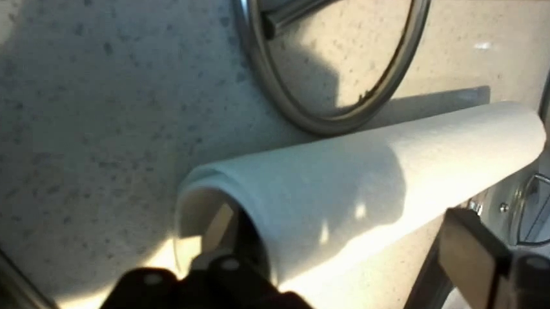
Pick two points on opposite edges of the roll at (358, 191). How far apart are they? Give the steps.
Physical size ~ 4.8 cm
Edges: (347, 135), (372, 254)
Size in the image = sqrt((372 - 347)**2 + (254 - 135)**2) = 122 px
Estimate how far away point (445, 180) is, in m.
0.21
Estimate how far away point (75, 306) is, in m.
0.14
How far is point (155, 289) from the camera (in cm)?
10.9
